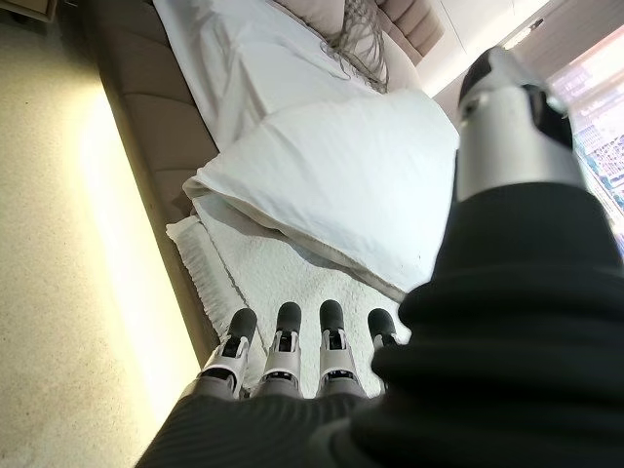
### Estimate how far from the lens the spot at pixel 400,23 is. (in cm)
around 166.6 centimetres

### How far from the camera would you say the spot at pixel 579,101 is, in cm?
around 229.1 centimetres

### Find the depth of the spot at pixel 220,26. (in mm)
around 716 millimetres

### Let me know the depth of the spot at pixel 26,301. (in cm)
around 54.0 centimetres

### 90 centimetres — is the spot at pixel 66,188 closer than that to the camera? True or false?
true

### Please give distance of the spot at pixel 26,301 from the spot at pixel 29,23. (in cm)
around 73.2 centimetres

